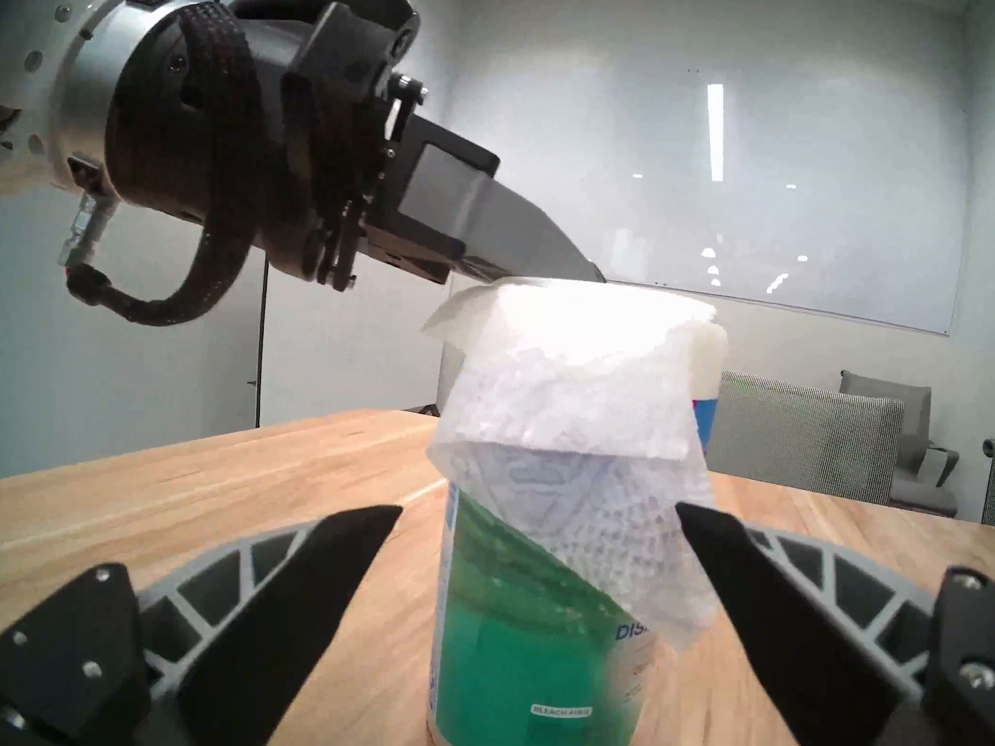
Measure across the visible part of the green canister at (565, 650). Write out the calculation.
Actual size: about 9.0 cm
Opposite edges: (434, 637), (651, 660)
Apparent size = sqrt((651 - 434)^2 + (660 - 637)^2) = 218 px
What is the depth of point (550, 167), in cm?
260.1
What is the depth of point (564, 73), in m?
2.526
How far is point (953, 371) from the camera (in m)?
1.868
